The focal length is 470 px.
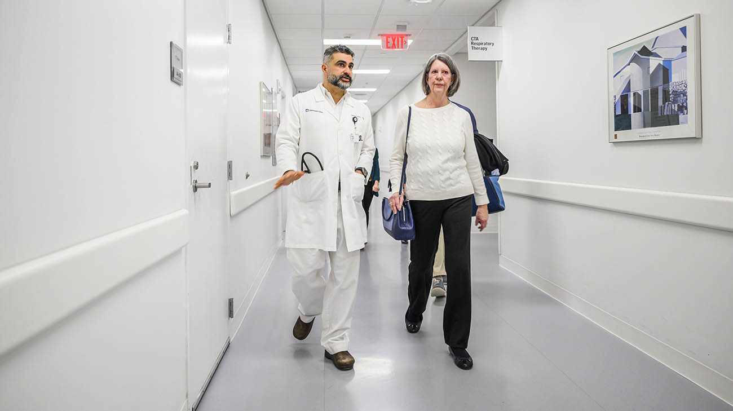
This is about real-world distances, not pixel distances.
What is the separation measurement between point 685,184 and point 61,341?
272 cm

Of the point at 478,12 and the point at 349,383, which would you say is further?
the point at 478,12

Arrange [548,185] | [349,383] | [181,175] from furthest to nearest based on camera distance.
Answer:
[548,185]
[349,383]
[181,175]

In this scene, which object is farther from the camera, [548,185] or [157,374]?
[548,185]

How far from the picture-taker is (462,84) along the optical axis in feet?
25.3

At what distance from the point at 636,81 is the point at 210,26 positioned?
8.04 feet

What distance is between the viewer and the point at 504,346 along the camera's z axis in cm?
280

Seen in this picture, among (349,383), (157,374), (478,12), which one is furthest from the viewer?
(478,12)

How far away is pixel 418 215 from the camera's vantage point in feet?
8.91

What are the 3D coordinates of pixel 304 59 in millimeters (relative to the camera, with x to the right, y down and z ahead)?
(-1096, -2568, 8195)

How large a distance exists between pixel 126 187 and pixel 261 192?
3089 millimetres

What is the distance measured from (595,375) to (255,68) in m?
3.71

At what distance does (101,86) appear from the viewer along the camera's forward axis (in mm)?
1210

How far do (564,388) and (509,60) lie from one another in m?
3.56

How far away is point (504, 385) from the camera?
2.30 m

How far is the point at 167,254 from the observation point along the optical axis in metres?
1.68

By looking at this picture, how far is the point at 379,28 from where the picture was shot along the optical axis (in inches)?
239

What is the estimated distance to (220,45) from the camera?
2783 millimetres

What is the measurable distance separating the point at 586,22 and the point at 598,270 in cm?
174

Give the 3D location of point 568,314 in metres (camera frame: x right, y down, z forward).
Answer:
(1.47, 0.79, 3.39)

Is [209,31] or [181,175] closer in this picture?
[181,175]

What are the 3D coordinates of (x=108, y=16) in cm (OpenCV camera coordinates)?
(-69, -51, 125)

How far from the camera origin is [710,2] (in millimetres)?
2232
